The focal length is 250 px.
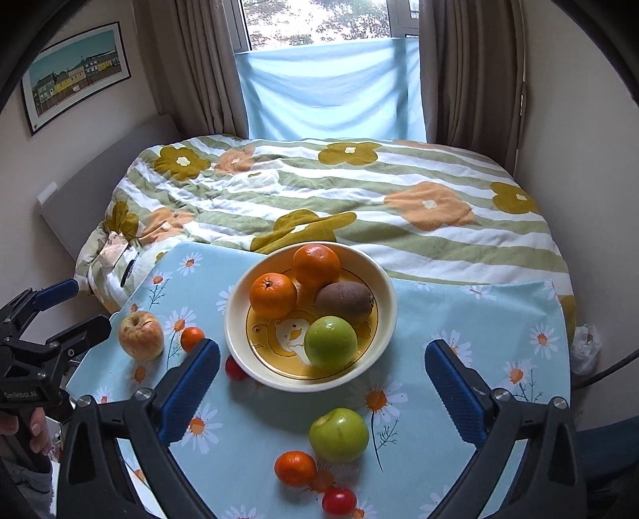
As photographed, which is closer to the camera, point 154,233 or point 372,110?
point 154,233

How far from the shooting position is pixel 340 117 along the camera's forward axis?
49.68 inches

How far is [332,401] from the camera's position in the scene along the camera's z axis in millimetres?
231

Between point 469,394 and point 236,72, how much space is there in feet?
5.595

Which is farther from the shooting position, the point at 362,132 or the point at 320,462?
the point at 362,132

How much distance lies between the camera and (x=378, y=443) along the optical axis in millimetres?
193

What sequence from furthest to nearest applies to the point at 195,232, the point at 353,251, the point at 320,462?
the point at 195,232, the point at 353,251, the point at 320,462

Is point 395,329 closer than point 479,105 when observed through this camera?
Yes

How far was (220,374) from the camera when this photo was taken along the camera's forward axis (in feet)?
0.862

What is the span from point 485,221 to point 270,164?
0.887m

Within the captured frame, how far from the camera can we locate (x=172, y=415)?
6.1 centimetres

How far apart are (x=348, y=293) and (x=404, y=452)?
0.183m

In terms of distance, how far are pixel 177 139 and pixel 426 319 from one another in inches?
70.14

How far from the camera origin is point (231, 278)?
0.363m

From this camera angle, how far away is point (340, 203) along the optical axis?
76.3cm

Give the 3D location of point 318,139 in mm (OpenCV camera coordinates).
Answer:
(-8, -696, 1145)

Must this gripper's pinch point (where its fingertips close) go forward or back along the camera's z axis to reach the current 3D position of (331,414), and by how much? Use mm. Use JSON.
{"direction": "forward", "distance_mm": 66}

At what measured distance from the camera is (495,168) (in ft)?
2.802

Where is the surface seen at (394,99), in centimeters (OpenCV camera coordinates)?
(42.7, -100.1, 110.7)

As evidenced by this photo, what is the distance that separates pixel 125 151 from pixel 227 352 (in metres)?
1.423

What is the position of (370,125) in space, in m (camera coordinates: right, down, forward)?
(0.303, -0.885, 1.258)

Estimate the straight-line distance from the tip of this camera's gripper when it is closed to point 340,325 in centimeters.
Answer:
10.0

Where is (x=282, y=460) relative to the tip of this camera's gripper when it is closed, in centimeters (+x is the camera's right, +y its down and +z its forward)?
(-3.5, 13.2, 4.1)

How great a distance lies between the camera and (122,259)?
76.0 centimetres

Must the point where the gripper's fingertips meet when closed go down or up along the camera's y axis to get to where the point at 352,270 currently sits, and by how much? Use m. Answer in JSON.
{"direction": "up", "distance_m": 0.039}

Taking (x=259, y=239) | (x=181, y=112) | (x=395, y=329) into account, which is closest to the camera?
(x=395, y=329)

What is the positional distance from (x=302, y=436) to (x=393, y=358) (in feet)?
0.423
